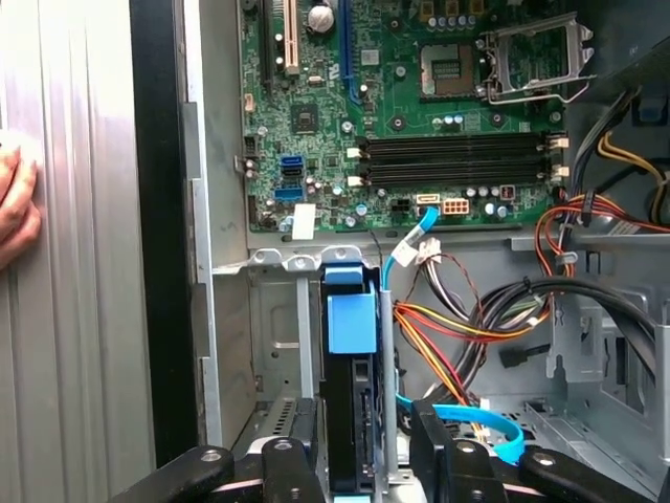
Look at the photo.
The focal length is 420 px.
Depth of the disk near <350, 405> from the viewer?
190 mm
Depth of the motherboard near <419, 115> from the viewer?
316 mm
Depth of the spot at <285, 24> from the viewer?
305 mm
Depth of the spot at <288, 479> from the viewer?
88 mm
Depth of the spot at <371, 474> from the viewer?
191 mm
